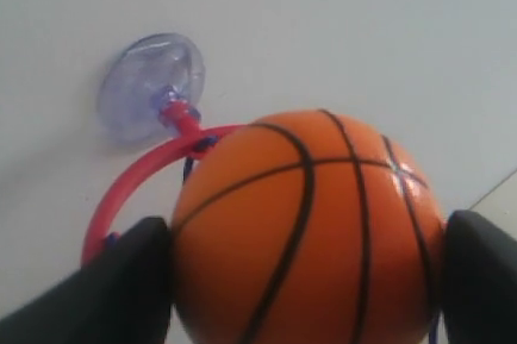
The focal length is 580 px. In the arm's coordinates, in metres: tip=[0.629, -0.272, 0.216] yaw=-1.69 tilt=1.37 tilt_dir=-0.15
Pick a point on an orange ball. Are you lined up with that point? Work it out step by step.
Orange ball: at (307, 254)
Spot straight below the gripper: (315, 282)
Gap right in the image ≈ -0.004 m
Gap up in the image ≈ -0.011 m (measured in the arm's xy plane; from this camera angle, the point appears above the landing spot)
Image right, in the arm's axes = (cos(yaw), sin(yaw)) = (cos(-1.69), sin(-1.69)) = (-0.119, -0.993)
Image up, in the arm's axes = (-sin(yaw), cos(yaw)) = (0.993, -0.119)
Move = gap right × image right + gap up × image up = -0.004 × (-0.119, -0.993) + (-0.011) × (0.993, -0.119) = (-0.010, 0.005) m
New position = tip + move = (0.629, -0.272) + (-0.010, 0.005) = (0.619, -0.267) m
Length of the move = √((-0.010)² + 0.005²) = 0.011 m
Lined up (within 0.02 m)? 0.011 < 0.02, so yes
